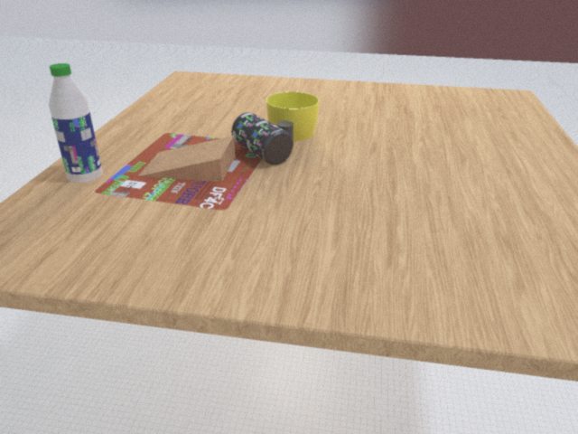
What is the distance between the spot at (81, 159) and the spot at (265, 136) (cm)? 31 cm
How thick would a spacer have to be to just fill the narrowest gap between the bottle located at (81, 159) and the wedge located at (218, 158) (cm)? 6 cm
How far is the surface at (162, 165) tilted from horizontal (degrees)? 16 deg
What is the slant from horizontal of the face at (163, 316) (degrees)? 89 deg
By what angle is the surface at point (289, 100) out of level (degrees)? 87 deg
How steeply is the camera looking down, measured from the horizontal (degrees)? 32 deg
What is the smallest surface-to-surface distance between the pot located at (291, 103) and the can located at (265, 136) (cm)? 3 cm
